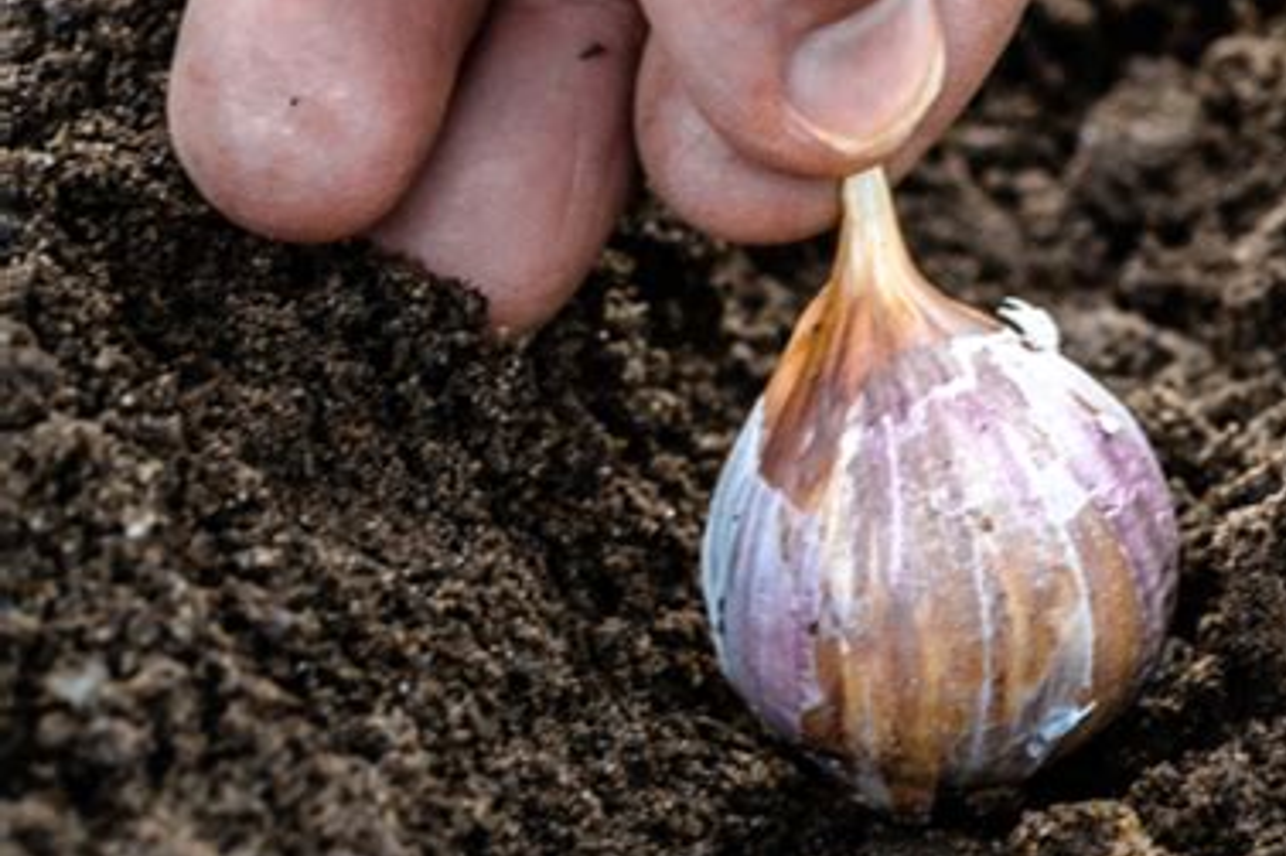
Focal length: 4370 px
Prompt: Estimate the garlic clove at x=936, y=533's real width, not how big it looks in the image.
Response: Approx. 0.028 meters

